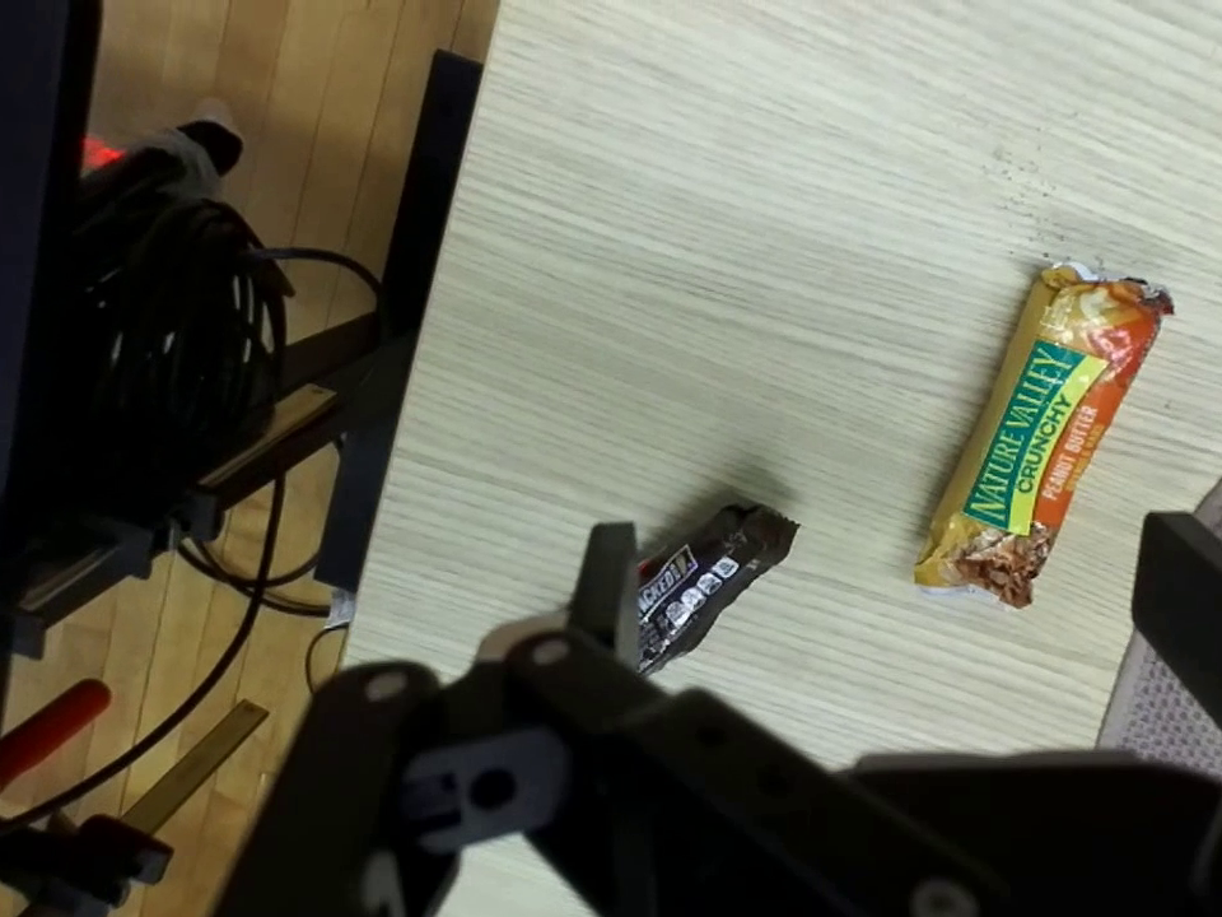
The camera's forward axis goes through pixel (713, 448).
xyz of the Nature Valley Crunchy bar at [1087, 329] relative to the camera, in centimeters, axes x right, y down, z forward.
[12.4, -3.9, 30.7]
